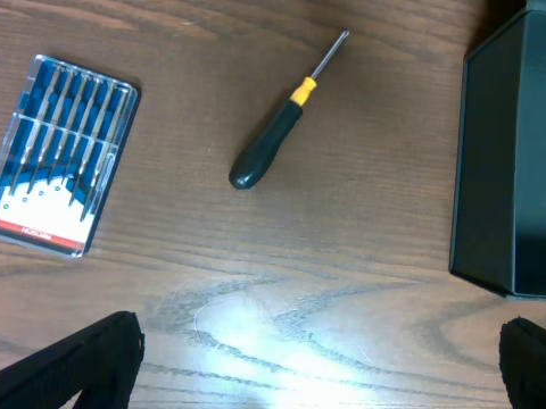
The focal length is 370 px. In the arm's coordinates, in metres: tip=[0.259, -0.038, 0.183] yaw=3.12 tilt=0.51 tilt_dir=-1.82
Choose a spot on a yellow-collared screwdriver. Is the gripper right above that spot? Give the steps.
Yellow-collared screwdriver: at (254, 160)
Going straight down, the gripper lands at: (290, 256)
Error right in the picture ≈ -0.029 m
Error up in the picture ≈ 0.071 m
Picture right, in the arm's axes = (cos(yaw), sin(yaw)) = (cos(3.12), sin(3.12)) = (-1.000, 0.022)
Picture up, in the arm's axes = (-sin(yaw), cos(yaw)) = (-0.022, -1.000)
Move = error right × picture right + error up × picture up = -0.029 × (-1.000, 0.022) + 0.071 × (-0.022, -1.000) = (0.027, -0.072) m
Target = tip + move = (0.259, -0.038) + (0.027, -0.072) = (0.286, -0.110) m
Length of the move = √(0.027² + (-0.072)²) = 0.077 m
Lined up (within 0.02 m)? 0.077 ≥ 0.02, so no
